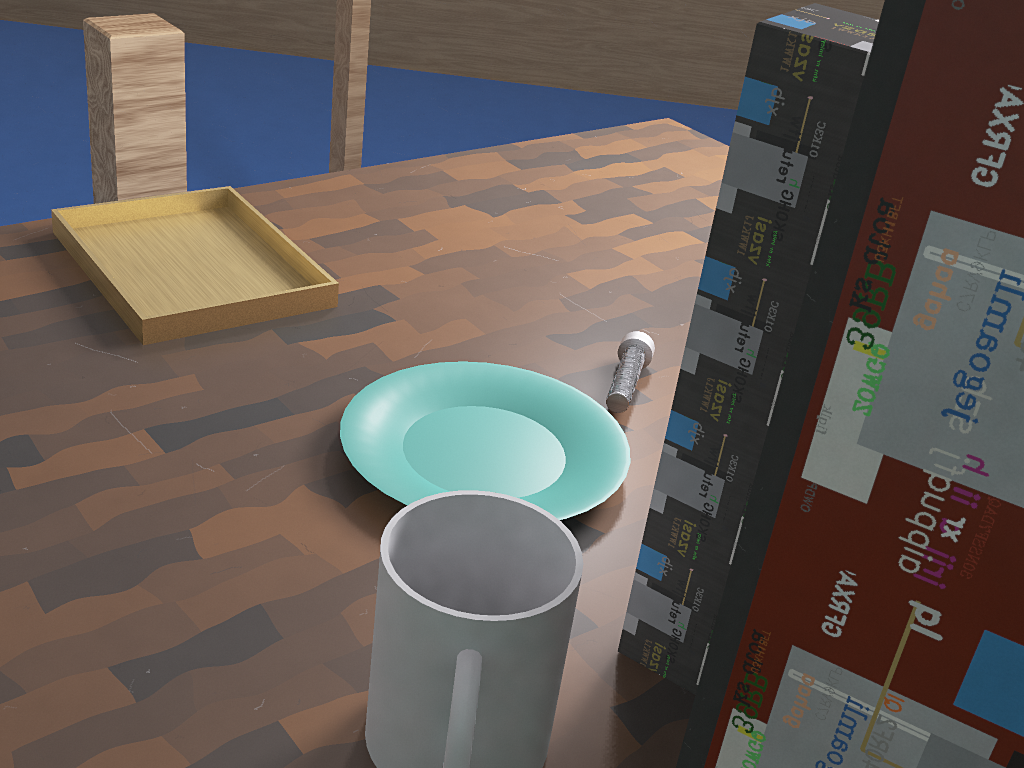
**Question:** What's the depth of the tray at (191, 263) in this frame? Answer in centimeters. No need to be exact. Leave out the unit.
**Answer:** 92

**Question:** Please tell me the depth of the plate at (485, 437) as seen from the camera. Answer in centimeters. No need to be exact. Leave out the unit.
**Answer:** 76

**Question:** Estimate how far from the lens the spot at (943, 697) is. Answer in centimeters. No need to be exact. Leave out the unit.
**Answer:** 34

